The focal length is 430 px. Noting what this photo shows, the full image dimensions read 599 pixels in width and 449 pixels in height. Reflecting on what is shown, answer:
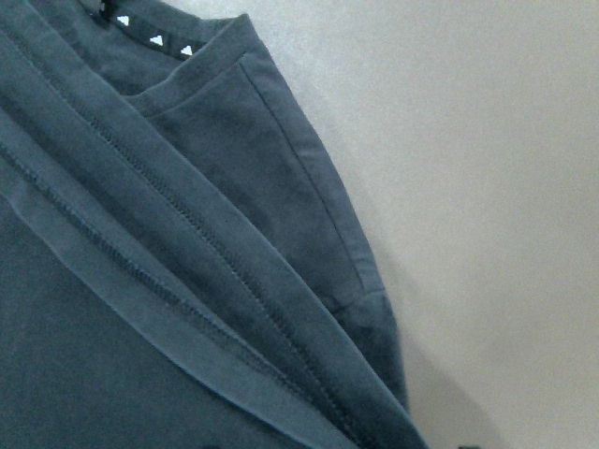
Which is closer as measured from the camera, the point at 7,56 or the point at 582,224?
the point at 582,224

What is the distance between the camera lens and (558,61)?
0.200 m

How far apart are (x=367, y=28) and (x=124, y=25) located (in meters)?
0.126

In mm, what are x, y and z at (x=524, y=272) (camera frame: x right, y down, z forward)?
(95, 21, 184)

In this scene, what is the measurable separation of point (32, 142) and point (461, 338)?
8.78 inches

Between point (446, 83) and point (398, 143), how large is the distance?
0.123ft

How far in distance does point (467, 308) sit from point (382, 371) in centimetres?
4.5

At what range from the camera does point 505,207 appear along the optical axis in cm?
19.0

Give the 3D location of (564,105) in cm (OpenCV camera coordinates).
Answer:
(12.0, -5.4, 19.6)

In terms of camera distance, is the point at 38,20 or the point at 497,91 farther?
the point at 38,20

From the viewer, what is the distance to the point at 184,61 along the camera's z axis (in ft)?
0.693

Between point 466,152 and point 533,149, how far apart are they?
29mm

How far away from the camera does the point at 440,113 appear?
0.201 meters

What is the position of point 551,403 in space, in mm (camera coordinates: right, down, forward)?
(101, 72, 173)

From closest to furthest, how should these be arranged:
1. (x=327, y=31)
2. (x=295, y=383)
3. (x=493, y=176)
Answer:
(x=295, y=383) → (x=493, y=176) → (x=327, y=31)

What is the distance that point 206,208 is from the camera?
0.196 m

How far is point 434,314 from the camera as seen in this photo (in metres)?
0.185

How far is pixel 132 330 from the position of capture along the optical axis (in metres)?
0.187

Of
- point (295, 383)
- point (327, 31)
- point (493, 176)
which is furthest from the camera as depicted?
point (327, 31)

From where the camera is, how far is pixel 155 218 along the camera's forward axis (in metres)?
0.199

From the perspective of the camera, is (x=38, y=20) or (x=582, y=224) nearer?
(x=582, y=224)

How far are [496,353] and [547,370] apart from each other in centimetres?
2.1

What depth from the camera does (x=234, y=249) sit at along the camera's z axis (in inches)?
7.44
